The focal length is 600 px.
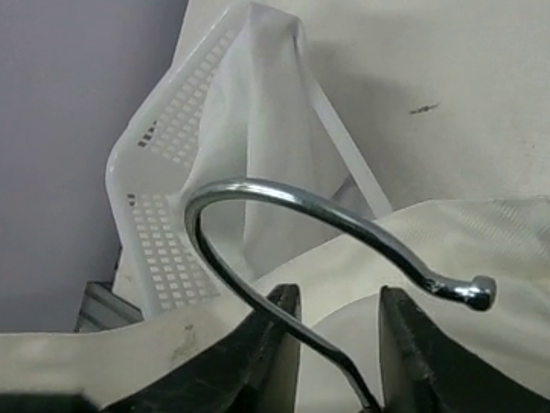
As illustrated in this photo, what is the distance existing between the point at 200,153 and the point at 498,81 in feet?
0.814

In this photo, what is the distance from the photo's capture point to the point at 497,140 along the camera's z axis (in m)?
0.460

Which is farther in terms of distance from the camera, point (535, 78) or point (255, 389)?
point (535, 78)

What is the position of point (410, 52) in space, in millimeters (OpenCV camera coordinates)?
(123, -140, 536)

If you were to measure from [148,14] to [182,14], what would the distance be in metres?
0.052

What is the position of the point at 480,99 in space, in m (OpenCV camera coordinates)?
(0.169, -0.088, 0.478)

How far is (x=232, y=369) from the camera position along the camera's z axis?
0.092 m

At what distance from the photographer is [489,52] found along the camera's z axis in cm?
48.0

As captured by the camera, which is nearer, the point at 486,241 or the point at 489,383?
the point at 489,383

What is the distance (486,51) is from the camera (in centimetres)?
48.1

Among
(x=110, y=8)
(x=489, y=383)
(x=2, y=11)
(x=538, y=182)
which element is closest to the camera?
(x=489, y=383)

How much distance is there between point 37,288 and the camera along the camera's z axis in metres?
0.799

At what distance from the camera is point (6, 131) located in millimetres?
735

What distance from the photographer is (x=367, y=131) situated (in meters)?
0.555

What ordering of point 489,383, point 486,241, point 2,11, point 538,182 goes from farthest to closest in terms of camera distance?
point 2,11 → point 538,182 → point 486,241 → point 489,383

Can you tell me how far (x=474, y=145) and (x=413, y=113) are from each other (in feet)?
0.230

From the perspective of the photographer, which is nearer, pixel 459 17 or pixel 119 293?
pixel 459 17

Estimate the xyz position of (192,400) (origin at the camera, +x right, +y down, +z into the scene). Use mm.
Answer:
(-11, 25, 79)

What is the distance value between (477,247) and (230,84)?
293 millimetres

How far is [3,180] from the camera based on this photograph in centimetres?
74.3

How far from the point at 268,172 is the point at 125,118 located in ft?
1.458

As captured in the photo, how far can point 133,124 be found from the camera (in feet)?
2.088
